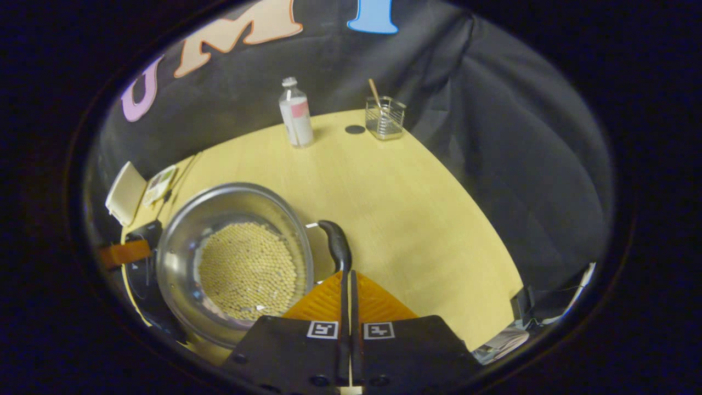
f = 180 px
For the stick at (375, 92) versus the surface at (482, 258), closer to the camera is the surface at (482, 258).
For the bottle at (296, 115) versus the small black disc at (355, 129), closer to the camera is the bottle.
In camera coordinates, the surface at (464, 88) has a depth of 45.6 centimetres.
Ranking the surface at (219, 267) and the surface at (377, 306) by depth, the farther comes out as the surface at (219, 267).
